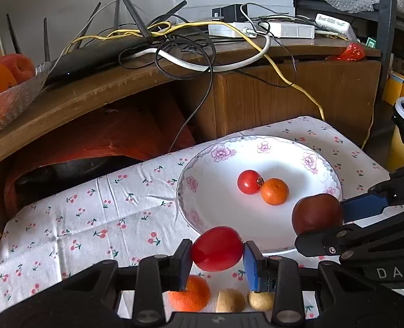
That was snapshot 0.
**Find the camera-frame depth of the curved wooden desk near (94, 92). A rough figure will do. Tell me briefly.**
About 0.25 m from the camera.

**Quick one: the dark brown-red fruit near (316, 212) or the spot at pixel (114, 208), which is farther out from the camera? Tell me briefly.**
The spot at pixel (114, 208), by depth.

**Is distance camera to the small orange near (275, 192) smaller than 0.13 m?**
Nope

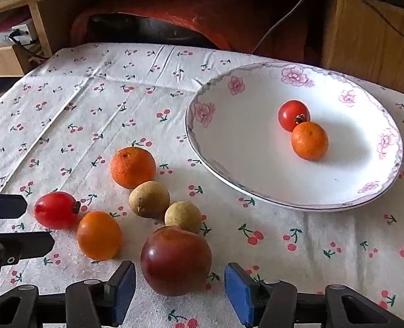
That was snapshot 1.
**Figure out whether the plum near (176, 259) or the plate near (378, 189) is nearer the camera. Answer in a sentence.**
The plum is closer to the camera.

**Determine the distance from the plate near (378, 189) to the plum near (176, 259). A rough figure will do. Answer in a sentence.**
It comes to 0.14 m.

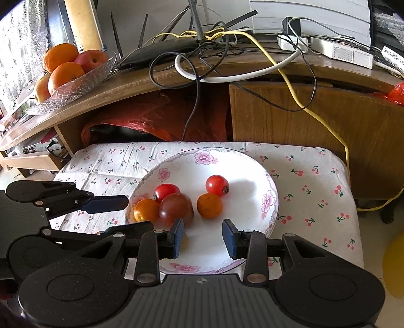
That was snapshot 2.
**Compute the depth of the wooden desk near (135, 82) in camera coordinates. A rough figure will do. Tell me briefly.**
Depth: 0.25 m.

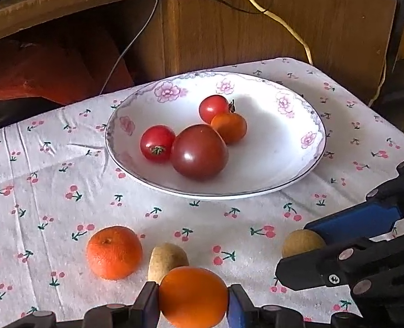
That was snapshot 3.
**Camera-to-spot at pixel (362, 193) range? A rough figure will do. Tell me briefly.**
Close to 0.26 m.

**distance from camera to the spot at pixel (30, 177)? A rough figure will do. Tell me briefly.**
0.27 m.

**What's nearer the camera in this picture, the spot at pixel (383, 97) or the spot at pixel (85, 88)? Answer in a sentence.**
I'd say the spot at pixel (85, 88).

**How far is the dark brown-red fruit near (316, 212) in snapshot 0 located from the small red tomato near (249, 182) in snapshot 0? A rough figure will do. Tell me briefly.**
Roughly 0.11 m in a straight line.

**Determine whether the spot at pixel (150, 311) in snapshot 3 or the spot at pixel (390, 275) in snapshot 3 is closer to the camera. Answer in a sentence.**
The nearer one is the spot at pixel (390, 275) in snapshot 3.

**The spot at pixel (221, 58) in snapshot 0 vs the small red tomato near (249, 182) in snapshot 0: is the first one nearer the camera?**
Nope

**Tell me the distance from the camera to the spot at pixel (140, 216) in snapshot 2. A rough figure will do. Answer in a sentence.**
It's about 0.21 m away.

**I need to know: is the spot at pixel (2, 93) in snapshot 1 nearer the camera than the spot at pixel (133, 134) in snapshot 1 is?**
Nope

